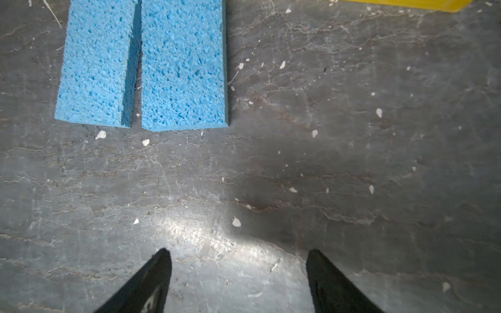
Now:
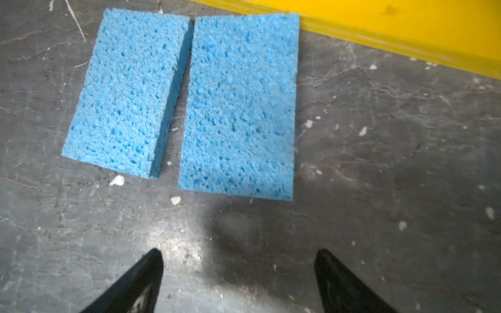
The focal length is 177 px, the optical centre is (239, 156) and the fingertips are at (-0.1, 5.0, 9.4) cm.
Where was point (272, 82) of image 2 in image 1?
[204, 34]
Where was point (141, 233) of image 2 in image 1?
[123, 171]
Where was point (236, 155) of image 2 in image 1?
[182, 95]
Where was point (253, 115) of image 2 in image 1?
[192, 62]
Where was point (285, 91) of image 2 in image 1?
[214, 39]
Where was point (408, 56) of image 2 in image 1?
out of view
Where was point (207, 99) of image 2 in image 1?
[157, 56]
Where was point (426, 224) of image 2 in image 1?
[332, 129]
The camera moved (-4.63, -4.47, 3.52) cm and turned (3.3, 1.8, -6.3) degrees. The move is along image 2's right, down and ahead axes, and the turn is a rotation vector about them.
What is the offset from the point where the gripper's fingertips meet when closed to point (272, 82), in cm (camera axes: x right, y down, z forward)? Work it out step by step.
Same point in image 1: (204, 34)
Lens distortion: small
Corrected for the turn = (204, 34) rotated by (-3.3, -1.8, 6.3) degrees = (212, 45)
Disparity in x = 212 - 272 = -60 px
Pixels from centre = 212 - 239 = -27 px
Depth = (focal length · move right - pixels from centre · move ahead) / disparity = (177 · (-4.63) - (-27) · 3.52) / (-60) = (-819.51 - (-95.04)) / (-60) = -724.47 / (-60) = 12.1 cm
Right of the camera ≈ 2.3 cm
Down from the camera ≈ -4.8 cm
From the fingertips = (right, down, depth) - fingertips = (2.3, -4.8, 12.1) - (-0.1, 5.0, 9.4) = (2.4, -9.8, 2.7) cm
Between the fingers? no
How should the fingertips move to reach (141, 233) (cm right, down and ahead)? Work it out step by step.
Same point in image 1: (123, 171)
Lens distortion: small
Corrected for the turn = (123, 171) rotated by (-3.3, -1.8, 6.3) degrees = (113, 168)
Disparity in y = 168 - 233 = -65 px
Pixels from centre = 168 - 156 = 12 px
Depth = (focal length · move down - pixels from centre · move ahead) / disparity = (177 · (-4.47) - 12 · 3.52) / (-65) = (-791.19 - 42.24) / (-65) = -833.43 / (-65) = 12.8 cm
Right of the camera ≈ -7.1 cm
Down from the camera ≈ 5.2 cm
From the fingertips = (right, down, depth) - fingertips = (-7.1, 5.2, 12.8) - (-0.1, 5.0, 9.4) = (-7.0, 0.2, 3.4) cm
Between the fingers? no
